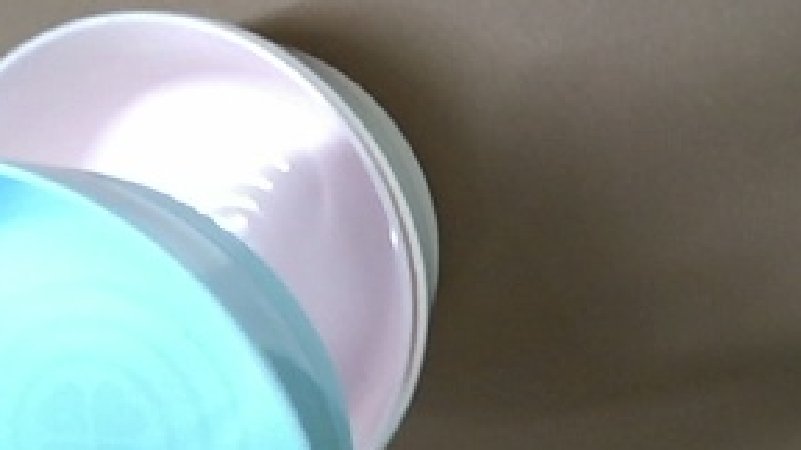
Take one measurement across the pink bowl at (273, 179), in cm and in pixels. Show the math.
Actual size ≈ 10.9 cm
Opposite edges: (42, 33), (427, 326)
Size in pixels = √((427 − 42)² + (326 − 33)²) = 484 px
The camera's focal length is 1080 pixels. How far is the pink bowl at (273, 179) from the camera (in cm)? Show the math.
Distance from the camera = focal length × actual size / size in pixels = 1080 × 10.9 / 484 = 24.3 cm
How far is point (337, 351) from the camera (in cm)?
26.1
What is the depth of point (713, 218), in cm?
24.2
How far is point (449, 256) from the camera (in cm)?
26.5
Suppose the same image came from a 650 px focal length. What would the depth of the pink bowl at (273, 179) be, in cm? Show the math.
Distance from the camera = focal length × actual size / size in pixels = 650 × 10.9 / 484 = 14.6 cm
